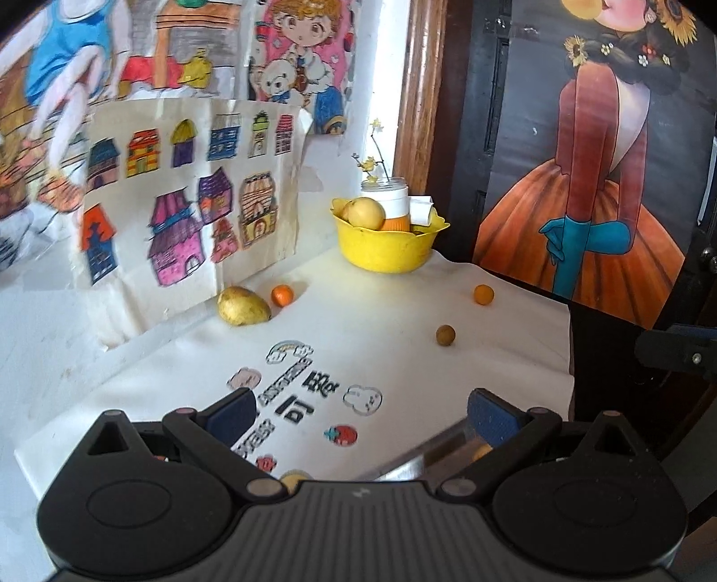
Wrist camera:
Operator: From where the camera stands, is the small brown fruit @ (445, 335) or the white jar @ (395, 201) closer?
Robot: the small brown fruit
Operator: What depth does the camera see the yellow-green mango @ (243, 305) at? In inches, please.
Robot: approximately 15.8 inches
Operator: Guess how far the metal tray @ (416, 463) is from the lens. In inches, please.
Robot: approximately 10.6 inches
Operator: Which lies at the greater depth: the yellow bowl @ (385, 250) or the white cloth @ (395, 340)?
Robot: the yellow bowl
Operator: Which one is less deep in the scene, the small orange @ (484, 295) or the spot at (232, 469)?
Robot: the spot at (232, 469)
